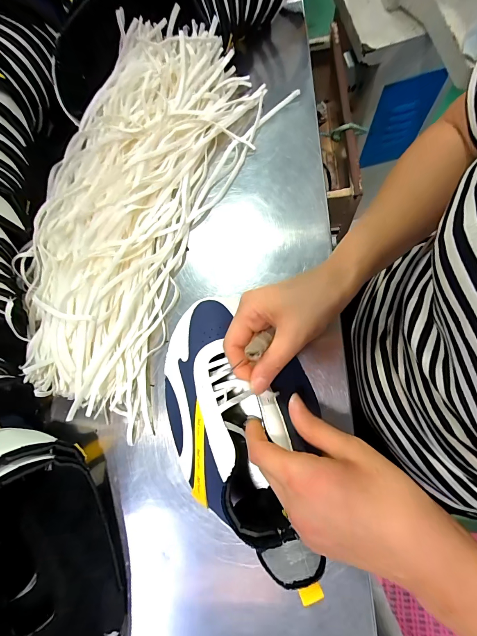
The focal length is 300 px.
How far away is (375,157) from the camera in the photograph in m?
0.836

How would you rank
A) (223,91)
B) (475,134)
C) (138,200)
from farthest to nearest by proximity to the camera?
(223,91), (138,200), (475,134)

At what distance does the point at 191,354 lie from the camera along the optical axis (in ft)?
0.983

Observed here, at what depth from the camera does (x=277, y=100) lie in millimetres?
406

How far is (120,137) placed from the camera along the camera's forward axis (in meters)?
0.370

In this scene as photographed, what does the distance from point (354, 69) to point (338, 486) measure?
797mm

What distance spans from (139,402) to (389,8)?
82.5cm

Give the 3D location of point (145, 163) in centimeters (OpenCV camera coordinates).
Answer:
(-11.7, -19.4, 37.2)

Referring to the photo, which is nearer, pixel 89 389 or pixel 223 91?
pixel 89 389

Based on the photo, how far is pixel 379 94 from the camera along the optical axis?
0.647 metres

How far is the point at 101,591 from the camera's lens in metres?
0.287

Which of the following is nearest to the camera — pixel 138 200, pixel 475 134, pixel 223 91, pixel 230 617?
pixel 475 134

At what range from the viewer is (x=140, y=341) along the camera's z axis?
0.341 m

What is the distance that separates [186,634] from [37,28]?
2.339 feet

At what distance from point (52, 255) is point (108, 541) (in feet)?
1.063

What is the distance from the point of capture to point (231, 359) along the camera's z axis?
0.243m

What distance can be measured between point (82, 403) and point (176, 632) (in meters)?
0.238

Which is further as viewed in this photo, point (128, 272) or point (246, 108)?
point (246, 108)

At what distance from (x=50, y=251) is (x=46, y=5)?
12.47 inches

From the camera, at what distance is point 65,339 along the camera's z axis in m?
0.327

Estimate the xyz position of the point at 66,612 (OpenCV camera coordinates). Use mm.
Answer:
(-163, 280, 282)

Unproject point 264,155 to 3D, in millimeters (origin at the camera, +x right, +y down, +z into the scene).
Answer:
(35, -218, 397)
